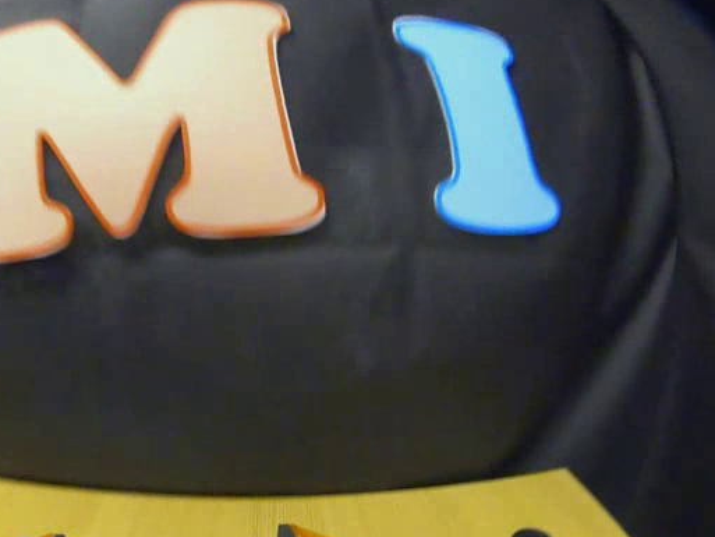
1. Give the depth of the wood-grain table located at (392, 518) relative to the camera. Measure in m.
Roughly 0.422 meters.
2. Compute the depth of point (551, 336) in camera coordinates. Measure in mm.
Roughly 523 millimeters.
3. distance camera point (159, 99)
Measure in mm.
Roughly 373 millimeters.
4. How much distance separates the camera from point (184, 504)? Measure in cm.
Roughly 40.1 centimeters.
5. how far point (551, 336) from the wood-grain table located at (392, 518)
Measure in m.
Roughly 0.306 meters.
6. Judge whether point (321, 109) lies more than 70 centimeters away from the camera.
No.
